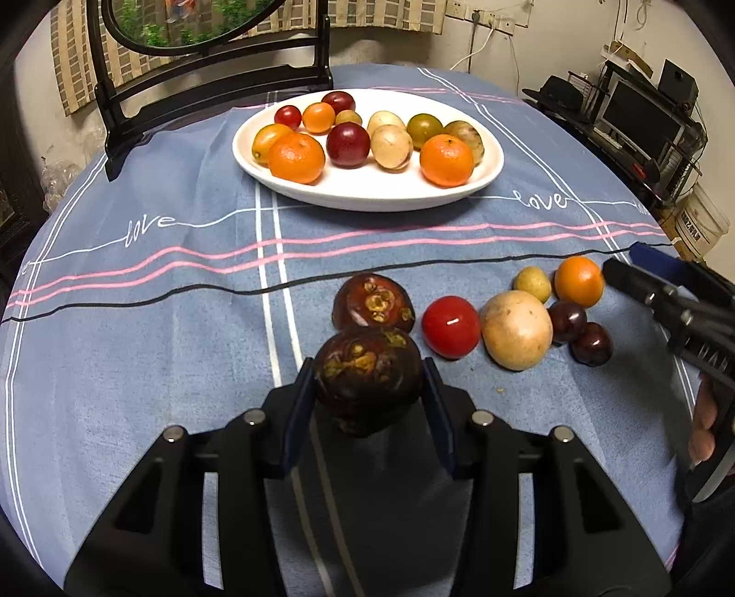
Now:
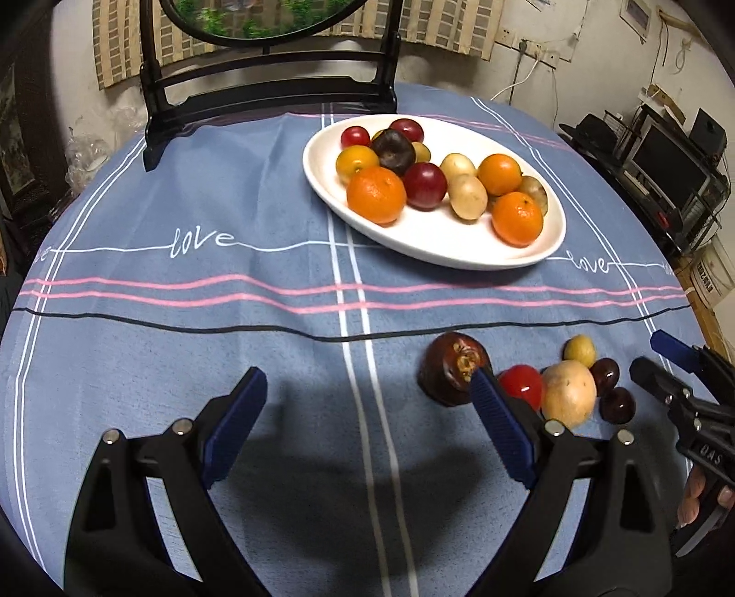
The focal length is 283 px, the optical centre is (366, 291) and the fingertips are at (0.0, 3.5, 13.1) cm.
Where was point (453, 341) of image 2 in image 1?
[364, 281]
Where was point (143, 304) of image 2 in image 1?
[102, 289]
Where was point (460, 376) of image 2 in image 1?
[370, 315]
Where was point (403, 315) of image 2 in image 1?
[319, 262]
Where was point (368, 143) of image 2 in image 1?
[299, 118]
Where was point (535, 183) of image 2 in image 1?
[464, 125]
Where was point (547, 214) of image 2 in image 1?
[484, 154]
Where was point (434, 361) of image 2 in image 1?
[343, 303]
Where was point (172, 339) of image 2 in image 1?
[123, 314]
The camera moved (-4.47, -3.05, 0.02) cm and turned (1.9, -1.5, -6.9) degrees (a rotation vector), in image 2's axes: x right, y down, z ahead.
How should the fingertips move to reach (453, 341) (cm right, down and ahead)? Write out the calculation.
Same point in image 1: (364, 281)
Lens distortion: small
Corrected for the turn = (364, 281) rotated by (-1.9, 1.5, 6.9) degrees = (372, 291)
Disparity in x = 372 - 453 = -81 px
Pixels from centre = 372 - 366 = 6 px
Depth = (focal length * move right - pixels from centre * move ahead) / disparity = (283 * (-4.47) - 6 * 0.02) / (-81) = (-1265.01 - 0.12) / (-81) = -1265.13 / (-81) = 15.6 cm
Right of the camera ~ 5.0 cm
Down from the camera ~ 2.9 cm
Offset = (right, down, depth) - fingertips = (5.0, 2.9, 15.6) - (0.0, 3.5, 13.1) = (5.0, -0.6, 2.5) cm
Is that point where the fingertips would close? no
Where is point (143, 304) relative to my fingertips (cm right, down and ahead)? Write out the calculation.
Same point in image 1: (102, 289)
Lens distortion: too large to triangulate
Estimated depth ~ 15.4 cm
Right of the camera ~ -15.8 cm
Down from the camera ~ 1.0 cm
Offset = (right, down, depth) - fingertips = (-15.8, 1.0, 15.4) - (0.0, 3.5, 13.1) = (-15.8, -2.5, 2.3) cm
Is that point where the fingertips would close? no
